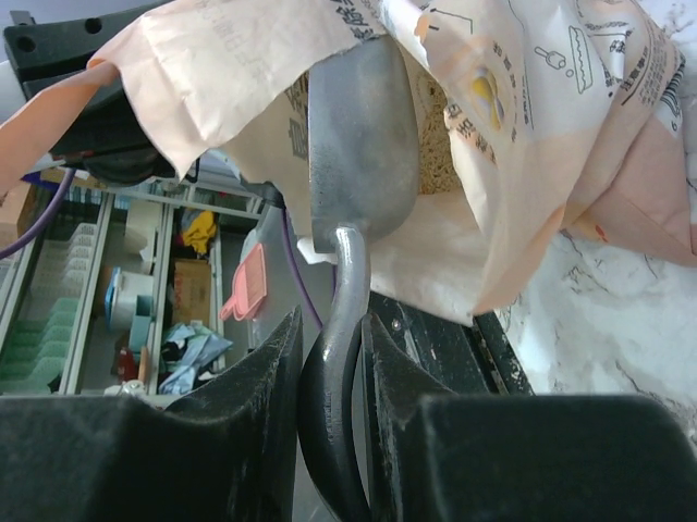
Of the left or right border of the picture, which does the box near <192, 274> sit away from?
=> right
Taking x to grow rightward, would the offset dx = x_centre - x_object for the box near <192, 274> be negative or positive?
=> positive
